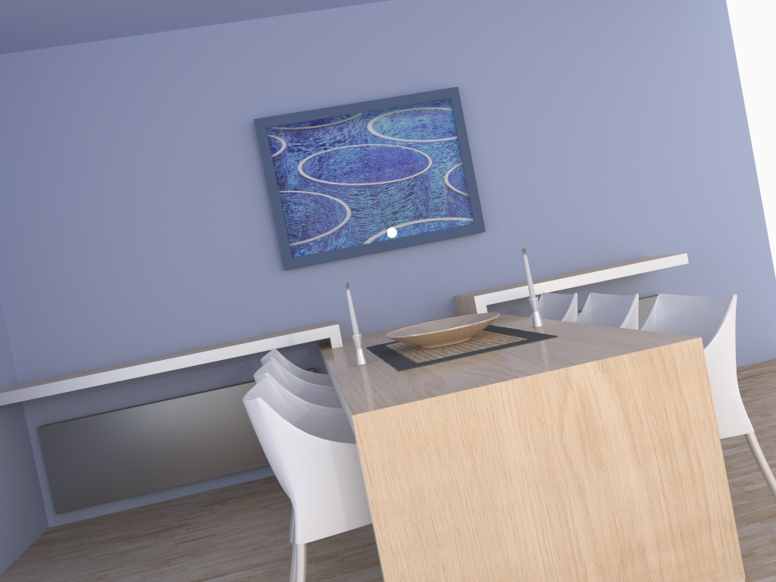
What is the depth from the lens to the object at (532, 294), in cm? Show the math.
Edge pixels: (525, 248), (538, 327)
Physical span parallel to the image plane ≈ 33.9 cm
Span in the image = √((538 − 525)² + (327 − 248)²) = 80 px
Focal length ≈ 670 px
Depth = focal length × physical span / span in the image = 670 × 33.9 / 80 = 283.9 cm
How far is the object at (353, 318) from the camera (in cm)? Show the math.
Edge pixels: (347, 281), (360, 365)
Physical span parallel to the image plane ≈ 34.4 cm
Span in the image = √((360 − 347)² + (365 − 281)²) = 85 px
Depth = focal length × physical span / span in the image = 670 × 34.4 / 85 = 271.2 cm
